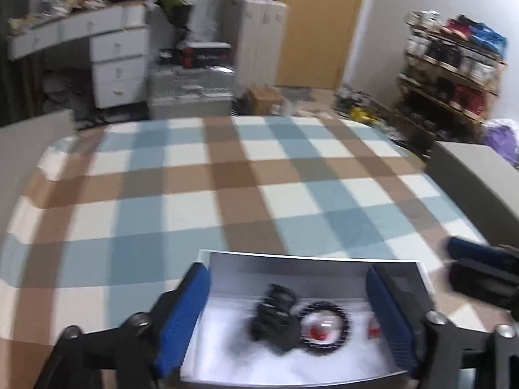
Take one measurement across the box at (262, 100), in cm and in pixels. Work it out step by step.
True span ≈ 19.2 cm
Edges: (249, 100), (283, 100)
Apparent span = 283 - 249 = 34 px
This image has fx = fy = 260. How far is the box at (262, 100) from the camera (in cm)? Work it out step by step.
Distance = focal length * true span / apparent span = 260 * 19.2 / 34 = 146.8 cm
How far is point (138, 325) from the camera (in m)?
0.067
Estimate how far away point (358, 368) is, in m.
0.184
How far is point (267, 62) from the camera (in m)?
1.460
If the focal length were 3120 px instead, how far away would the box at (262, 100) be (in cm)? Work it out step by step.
Distance = focal length * true span / apparent span = 3120 * 19.2 / 34 = 1761.9 cm
